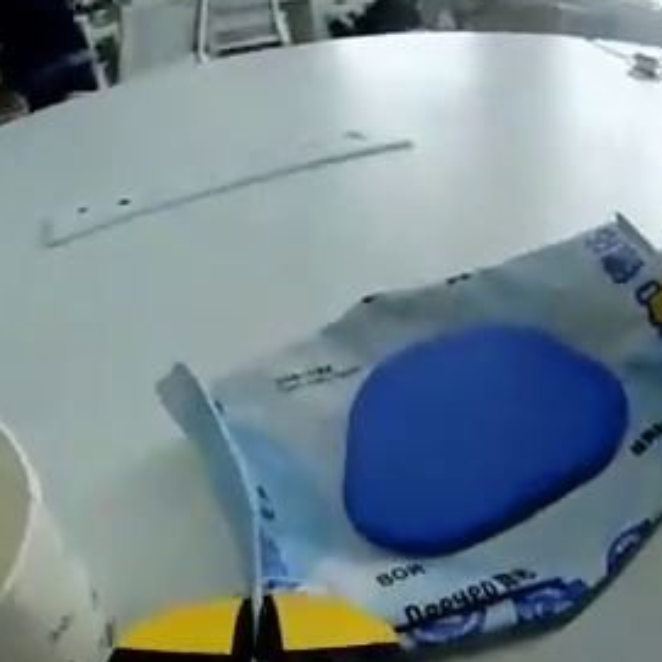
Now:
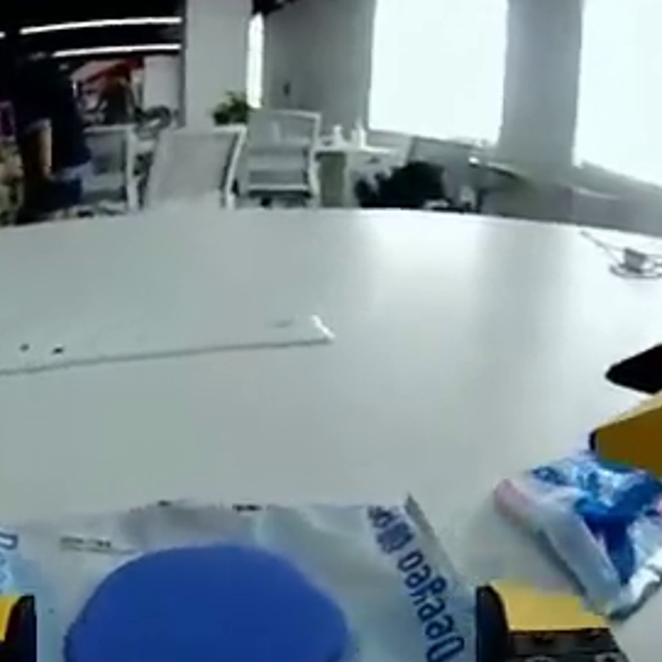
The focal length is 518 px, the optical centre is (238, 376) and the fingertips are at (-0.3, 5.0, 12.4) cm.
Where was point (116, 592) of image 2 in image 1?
[369, 419]
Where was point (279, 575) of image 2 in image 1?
[526, 344]
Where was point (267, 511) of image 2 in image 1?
[482, 277]
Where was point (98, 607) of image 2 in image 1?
[360, 442]
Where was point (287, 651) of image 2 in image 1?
[580, 421]
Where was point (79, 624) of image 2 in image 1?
[350, 471]
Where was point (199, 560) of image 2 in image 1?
[436, 354]
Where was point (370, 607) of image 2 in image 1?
[627, 353]
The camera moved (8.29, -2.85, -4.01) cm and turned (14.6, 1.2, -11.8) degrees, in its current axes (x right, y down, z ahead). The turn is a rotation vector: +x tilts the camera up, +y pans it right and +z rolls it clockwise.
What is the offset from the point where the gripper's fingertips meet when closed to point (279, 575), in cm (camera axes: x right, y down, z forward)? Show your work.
Same point in image 1: (526, 344)
Lens distortion: too large to triangulate
Depth by eye ≈ 20.8 cm
Right of the camera ≈ 1.8 cm
Down from the camera ≈ 8.4 cm
From the fingertips = (right, down, depth) − fingertips = (1.8, 8.4, 20.8) − (-0.3, 5.0, 12.4) = (2.1, 3.4, 8.4) cm
Between the fingers? no
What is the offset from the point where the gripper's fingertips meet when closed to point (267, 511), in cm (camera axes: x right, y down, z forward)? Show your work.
Same point in image 1: (482, 277)
Lens distortion: too large to triangulate
Depth by eye ≈ 24.0 cm
Right of the camera ≈ 1.4 cm
Down from the camera ≈ 6.4 cm
From the fingertips = (right, down, depth) − fingertips = (1.4, 6.4, 24.0) − (-0.3, 5.0, 12.4) = (1.7, 1.4, 11.6) cm
Between the fingers? no
